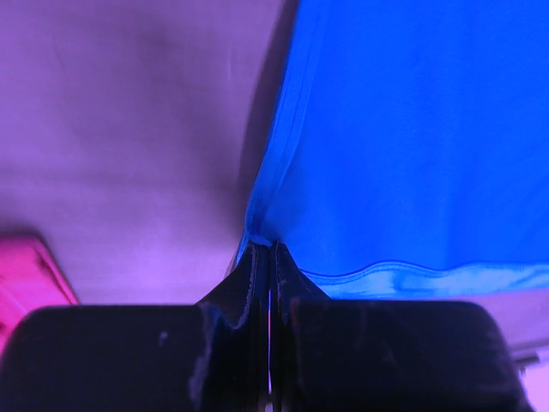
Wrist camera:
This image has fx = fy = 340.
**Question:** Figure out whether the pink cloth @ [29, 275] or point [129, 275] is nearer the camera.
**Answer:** The pink cloth @ [29, 275].

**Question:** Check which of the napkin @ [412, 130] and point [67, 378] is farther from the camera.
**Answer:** The napkin @ [412, 130].

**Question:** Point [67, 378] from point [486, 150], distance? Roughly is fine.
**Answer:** 17 centimetres.

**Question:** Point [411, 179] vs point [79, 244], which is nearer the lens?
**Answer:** Point [79, 244].

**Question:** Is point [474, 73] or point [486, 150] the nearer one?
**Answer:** Point [474, 73].

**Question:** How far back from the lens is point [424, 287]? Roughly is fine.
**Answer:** 21 centimetres.

